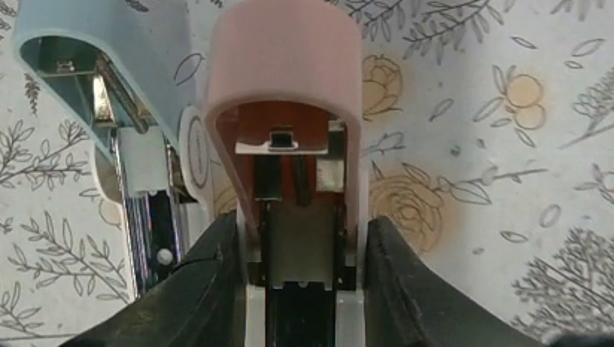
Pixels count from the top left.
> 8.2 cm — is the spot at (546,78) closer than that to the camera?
no
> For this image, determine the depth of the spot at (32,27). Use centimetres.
13 cm
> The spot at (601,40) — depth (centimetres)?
18 cm
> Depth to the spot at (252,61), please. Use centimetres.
8 cm
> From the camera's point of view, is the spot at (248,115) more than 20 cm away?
no
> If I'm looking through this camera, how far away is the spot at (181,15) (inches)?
8 in
